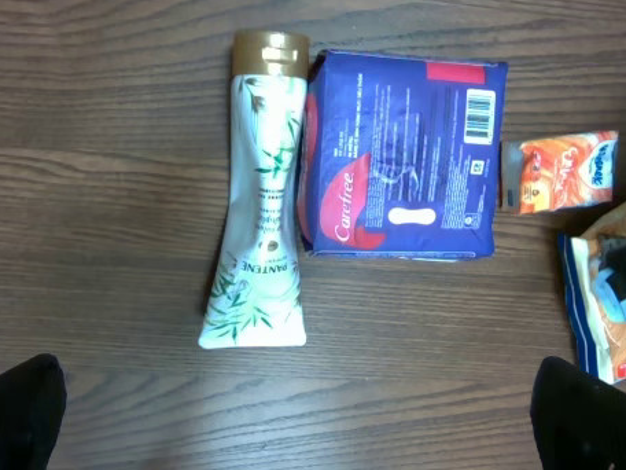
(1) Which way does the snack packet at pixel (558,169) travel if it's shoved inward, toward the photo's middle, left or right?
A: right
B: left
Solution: B
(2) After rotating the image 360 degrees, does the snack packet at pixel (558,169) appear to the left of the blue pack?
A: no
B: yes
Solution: A
